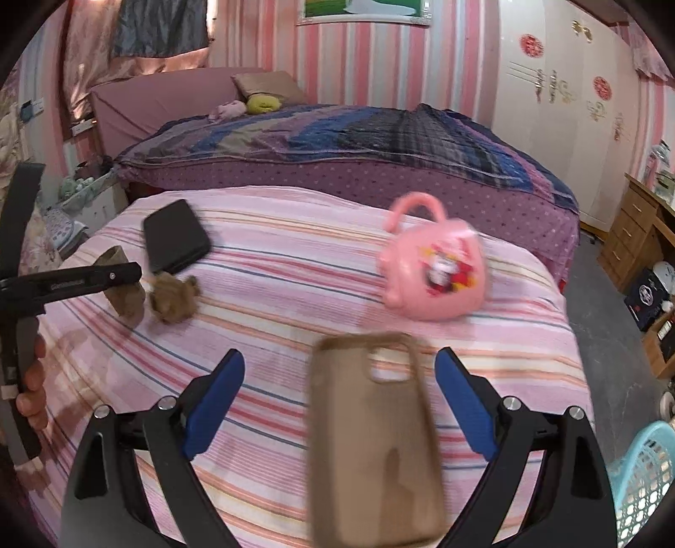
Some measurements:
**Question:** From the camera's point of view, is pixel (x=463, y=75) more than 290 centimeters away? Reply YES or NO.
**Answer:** NO.

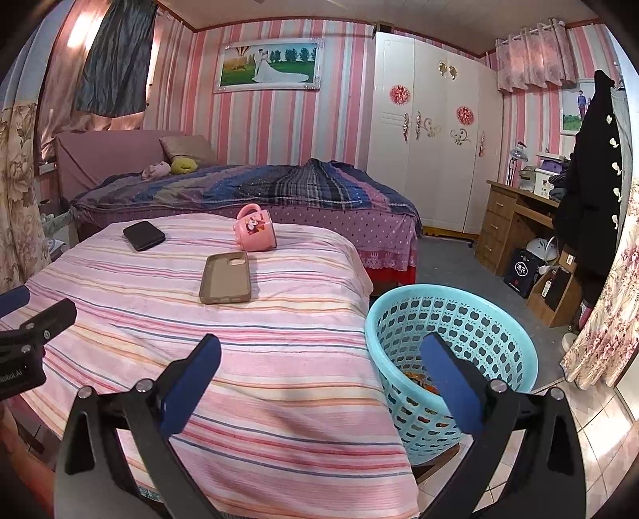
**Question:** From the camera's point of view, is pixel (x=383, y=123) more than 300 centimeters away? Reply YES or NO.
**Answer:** NO.

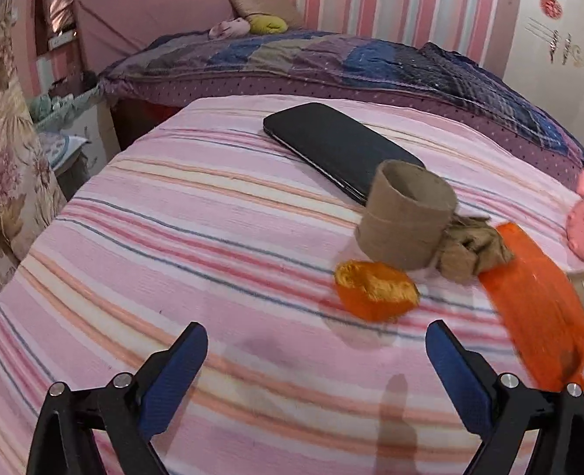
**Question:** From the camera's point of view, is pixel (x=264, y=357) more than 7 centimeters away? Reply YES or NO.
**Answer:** YES.

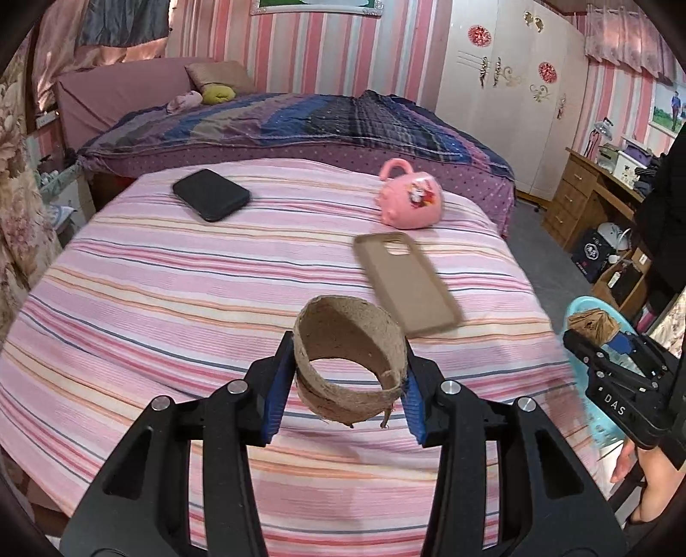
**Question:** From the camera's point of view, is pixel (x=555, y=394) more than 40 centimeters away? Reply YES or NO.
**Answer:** NO.

